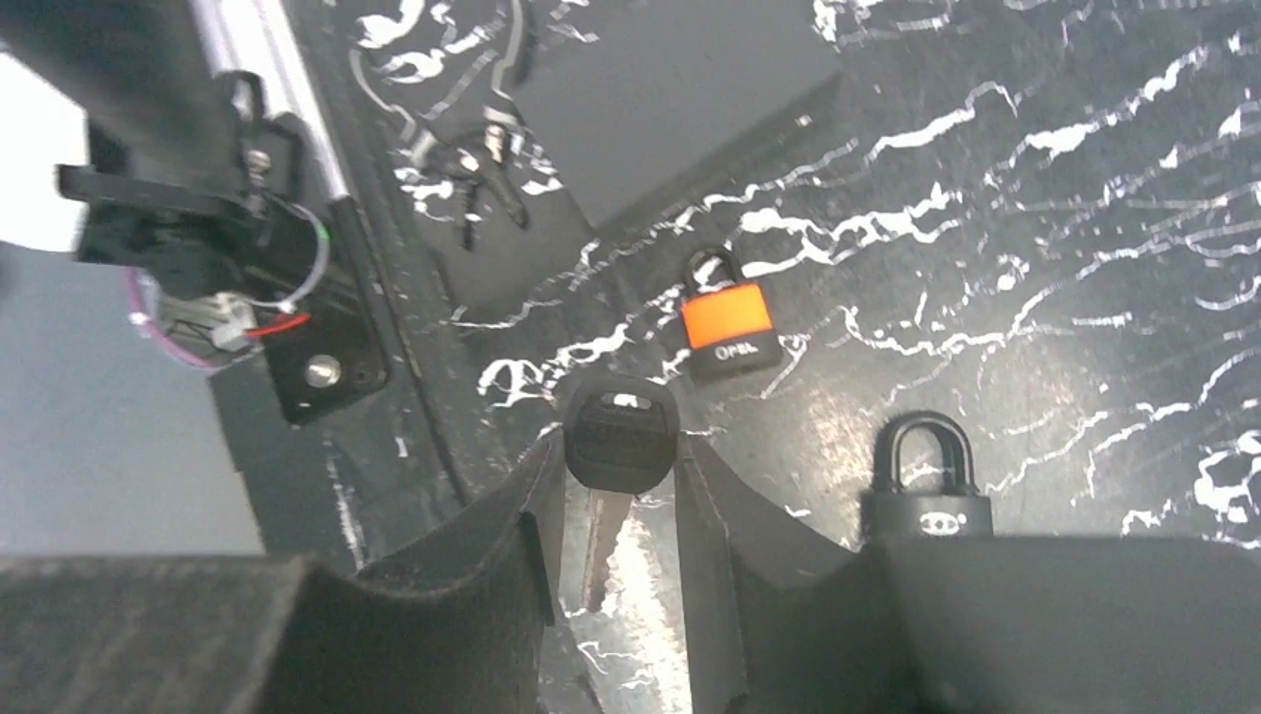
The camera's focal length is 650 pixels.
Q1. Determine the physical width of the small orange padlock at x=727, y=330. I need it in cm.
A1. 4.3

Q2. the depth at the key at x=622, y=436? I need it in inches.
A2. 5.7

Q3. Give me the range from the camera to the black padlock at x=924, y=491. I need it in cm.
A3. 32.3

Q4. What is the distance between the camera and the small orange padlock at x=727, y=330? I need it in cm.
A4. 33.0

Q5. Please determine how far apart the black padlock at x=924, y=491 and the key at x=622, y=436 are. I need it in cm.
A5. 23.8

